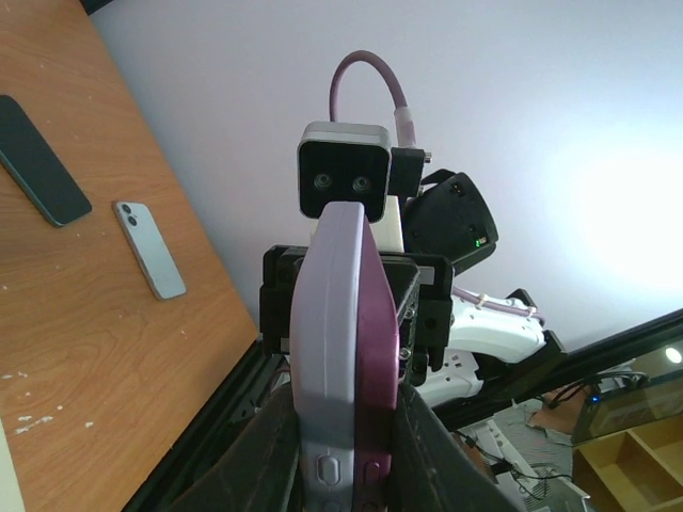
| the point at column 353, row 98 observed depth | 75 centimetres |
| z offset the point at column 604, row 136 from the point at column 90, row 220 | 22 centimetres |
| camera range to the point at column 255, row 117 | 78 centimetres |
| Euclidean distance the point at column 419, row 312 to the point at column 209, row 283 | 55 centimetres |
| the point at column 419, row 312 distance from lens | 22 centimetres |
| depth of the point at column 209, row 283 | 71 centimetres |
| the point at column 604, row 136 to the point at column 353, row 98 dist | 44 centimetres |
